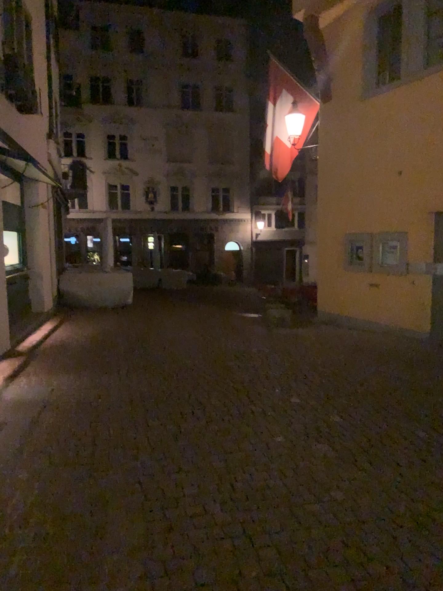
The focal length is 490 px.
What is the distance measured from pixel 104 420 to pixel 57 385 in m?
1.11

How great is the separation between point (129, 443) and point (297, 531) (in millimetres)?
1550

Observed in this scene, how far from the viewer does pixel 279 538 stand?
2508mm

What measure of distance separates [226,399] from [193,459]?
1.35 meters

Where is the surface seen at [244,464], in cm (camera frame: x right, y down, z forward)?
(16, 119, 335)

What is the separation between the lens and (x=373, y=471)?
325 cm

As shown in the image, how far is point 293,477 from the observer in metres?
3.16

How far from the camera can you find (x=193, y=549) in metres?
2.42

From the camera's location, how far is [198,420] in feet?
13.7

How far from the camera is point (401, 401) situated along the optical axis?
185 inches

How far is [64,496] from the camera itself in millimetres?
2873

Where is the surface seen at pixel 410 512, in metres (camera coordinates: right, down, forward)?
(1.06, 1.25, 2.75)

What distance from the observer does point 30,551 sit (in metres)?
2.37

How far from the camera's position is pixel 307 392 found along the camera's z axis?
4.96 meters

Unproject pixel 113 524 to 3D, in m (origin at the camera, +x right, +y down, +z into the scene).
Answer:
(-0.57, 1.25, 2.62)
